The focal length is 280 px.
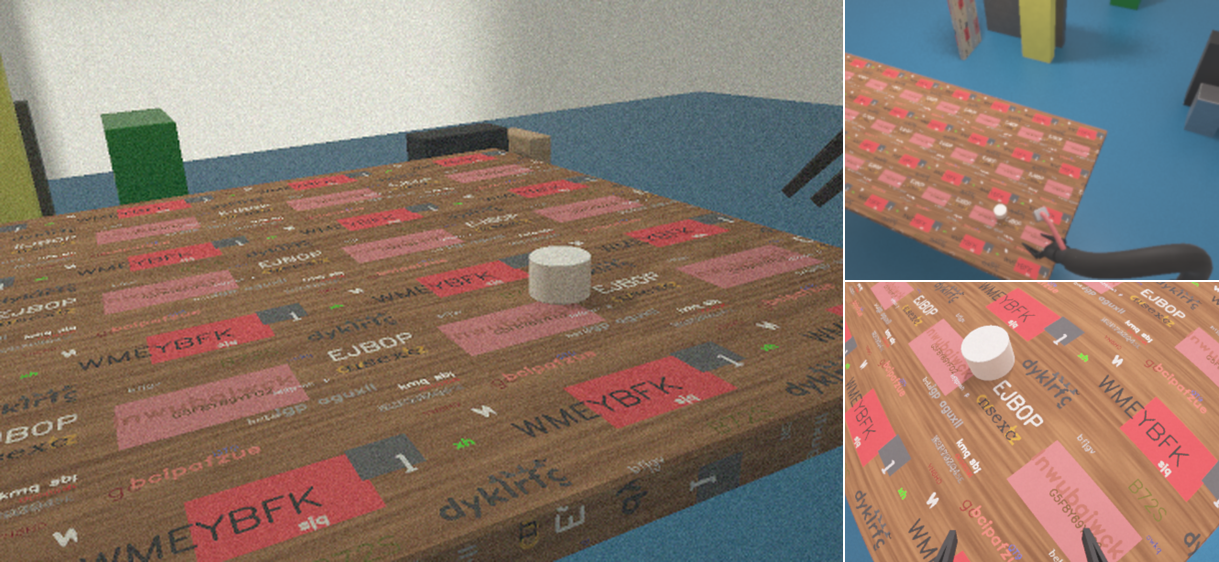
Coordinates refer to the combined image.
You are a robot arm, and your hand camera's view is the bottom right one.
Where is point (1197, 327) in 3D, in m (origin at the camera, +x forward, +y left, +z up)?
(0.240, -0.166, 0.099)

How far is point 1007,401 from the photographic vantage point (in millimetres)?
228

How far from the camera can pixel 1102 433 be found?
20.5 centimetres

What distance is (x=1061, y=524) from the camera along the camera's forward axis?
0.181 m

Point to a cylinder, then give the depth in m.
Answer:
[988, 352], 0.218 m

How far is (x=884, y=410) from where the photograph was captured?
9.59 inches

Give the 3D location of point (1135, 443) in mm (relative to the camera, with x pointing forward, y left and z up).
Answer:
(198, -76, -15)

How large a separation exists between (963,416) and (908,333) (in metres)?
0.140

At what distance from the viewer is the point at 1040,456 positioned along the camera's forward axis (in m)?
0.204

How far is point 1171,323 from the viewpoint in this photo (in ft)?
0.803

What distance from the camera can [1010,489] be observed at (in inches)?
7.71

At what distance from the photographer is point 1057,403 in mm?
221
